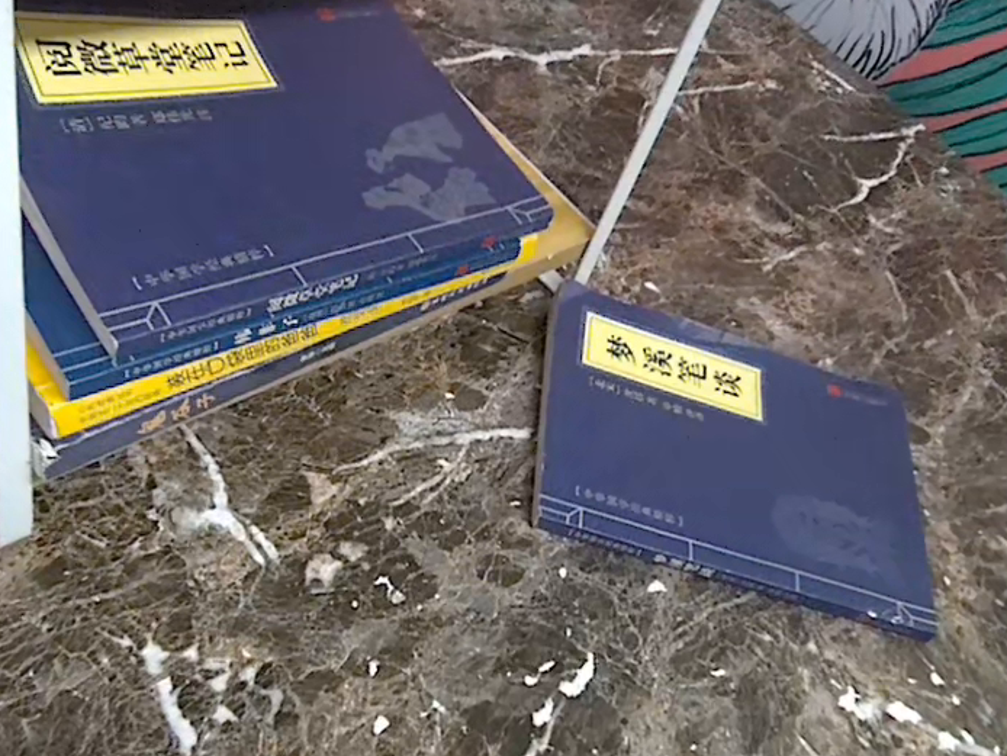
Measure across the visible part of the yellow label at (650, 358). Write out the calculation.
True size ≈ 9.2 cm
Edge pixels: (583, 335), (761, 398)
Size in the image = √((761 - 583)² + (398 - 335)²) = 189 px
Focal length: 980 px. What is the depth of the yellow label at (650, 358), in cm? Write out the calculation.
Depth = focal length · true size / size in the image = 980 · 9.2 / 189 = 47.7 cm
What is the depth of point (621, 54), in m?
0.662
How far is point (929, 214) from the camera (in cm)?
65.7
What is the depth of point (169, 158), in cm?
33.1
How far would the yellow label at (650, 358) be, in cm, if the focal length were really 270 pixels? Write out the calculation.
Depth = focal length · true size / size in the image = 270 · 9.2 / 189 = 13.1 cm
